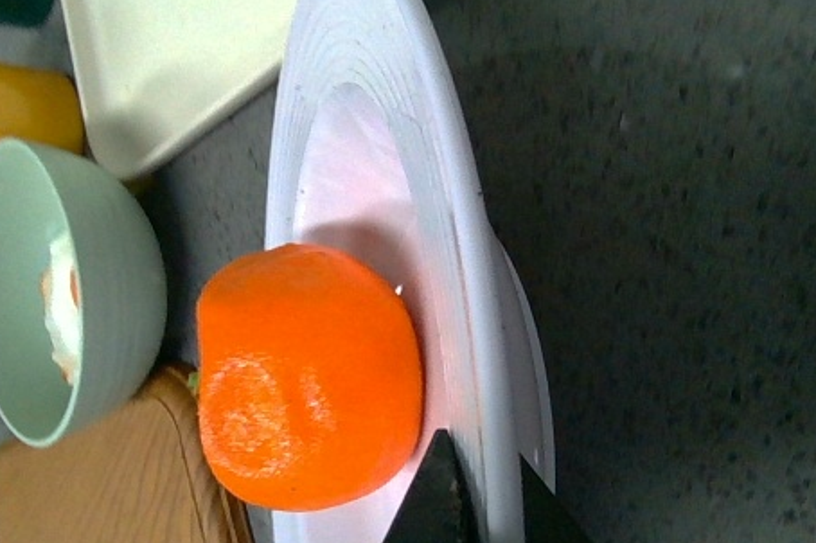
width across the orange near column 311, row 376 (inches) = 1.9
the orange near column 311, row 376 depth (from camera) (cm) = 14.3
